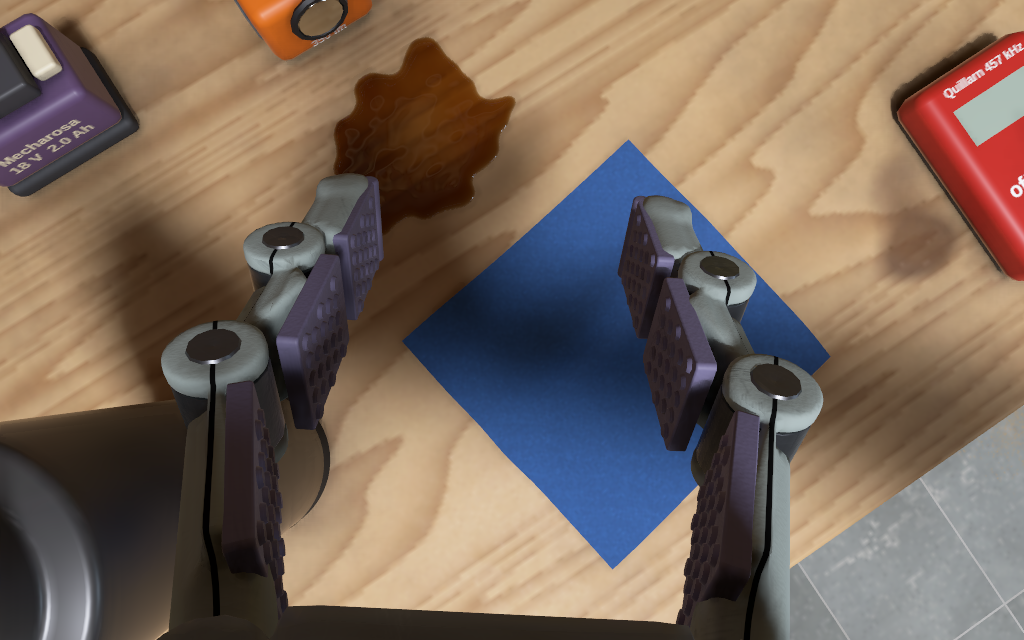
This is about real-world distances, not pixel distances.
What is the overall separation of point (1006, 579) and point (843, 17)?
1.36 m

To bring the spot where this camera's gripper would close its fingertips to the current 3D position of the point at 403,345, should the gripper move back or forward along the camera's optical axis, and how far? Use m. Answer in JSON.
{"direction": "forward", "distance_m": 0.192}

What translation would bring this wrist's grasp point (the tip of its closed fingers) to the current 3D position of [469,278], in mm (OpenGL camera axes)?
(-21, 9, -196)

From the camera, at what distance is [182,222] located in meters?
0.33

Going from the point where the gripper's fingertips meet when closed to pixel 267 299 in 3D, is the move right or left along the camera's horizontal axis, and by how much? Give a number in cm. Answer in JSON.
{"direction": "left", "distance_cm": 4.0}

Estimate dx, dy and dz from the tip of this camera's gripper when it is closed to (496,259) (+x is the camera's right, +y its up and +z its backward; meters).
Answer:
(-0.006, 0.020, -0.197)

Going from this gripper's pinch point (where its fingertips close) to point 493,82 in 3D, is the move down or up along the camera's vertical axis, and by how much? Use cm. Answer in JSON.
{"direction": "up", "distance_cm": 12.0}

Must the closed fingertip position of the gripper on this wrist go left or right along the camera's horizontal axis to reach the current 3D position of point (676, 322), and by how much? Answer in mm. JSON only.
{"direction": "right", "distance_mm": 32}

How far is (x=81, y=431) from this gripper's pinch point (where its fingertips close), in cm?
12.3

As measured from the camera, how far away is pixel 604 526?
12.89 inches

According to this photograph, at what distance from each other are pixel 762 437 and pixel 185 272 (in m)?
0.33

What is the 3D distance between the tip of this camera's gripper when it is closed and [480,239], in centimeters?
20.0

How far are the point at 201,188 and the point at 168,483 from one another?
0.21m

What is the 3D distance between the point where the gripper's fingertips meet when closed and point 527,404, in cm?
19.9

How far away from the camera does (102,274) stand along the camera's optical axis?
0.33 m

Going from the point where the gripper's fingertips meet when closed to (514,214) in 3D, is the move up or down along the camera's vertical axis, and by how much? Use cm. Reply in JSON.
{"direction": "up", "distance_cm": 4.5}

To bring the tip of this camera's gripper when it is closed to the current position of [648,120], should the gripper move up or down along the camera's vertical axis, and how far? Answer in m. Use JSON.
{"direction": "up", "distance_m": 0.099}

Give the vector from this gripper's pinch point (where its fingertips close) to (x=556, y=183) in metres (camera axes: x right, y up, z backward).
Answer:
(0.027, 0.062, -0.201)

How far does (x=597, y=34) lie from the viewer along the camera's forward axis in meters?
0.35

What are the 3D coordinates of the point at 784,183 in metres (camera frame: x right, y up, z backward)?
(0.153, 0.077, -0.344)
